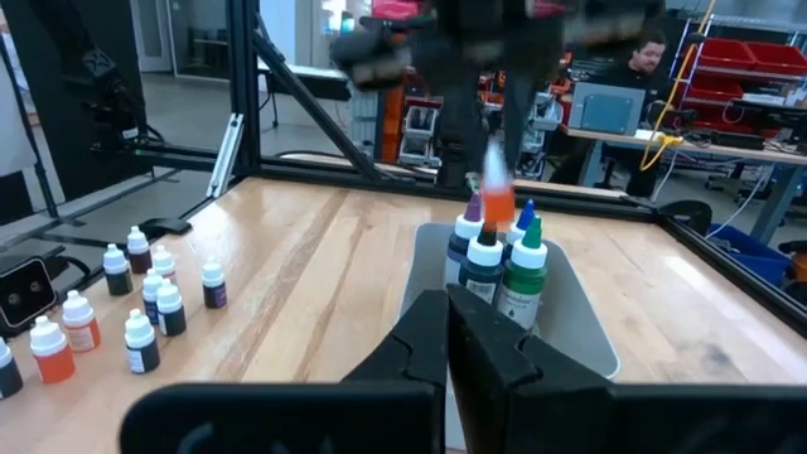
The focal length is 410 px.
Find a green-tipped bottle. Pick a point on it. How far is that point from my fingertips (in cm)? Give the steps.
Where the fingertips would meet: pixel (444, 298), depth ~ 10.9 cm
Green-tipped bottle: pixel (520, 289), depth ~ 33.4 cm
Ahead = object depth - fingertip depth = 33.4 - 10.9 = 22.5 cm
Right of the fingertips ~ 8.3 cm
Down from the fingertips ~ 3.1 cm
Straight-line distance = sqrt(ahead**2 + right**2 + down**2) = sqrt(22.5**2 + 8.3**2 + 3.1**2) = 24.2 cm
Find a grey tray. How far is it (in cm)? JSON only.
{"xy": [570, 328], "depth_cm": 31.7}
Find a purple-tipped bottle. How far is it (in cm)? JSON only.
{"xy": [469, 222], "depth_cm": 36.2}
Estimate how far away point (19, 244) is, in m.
1.933
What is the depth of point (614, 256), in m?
0.569
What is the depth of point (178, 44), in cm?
452.3
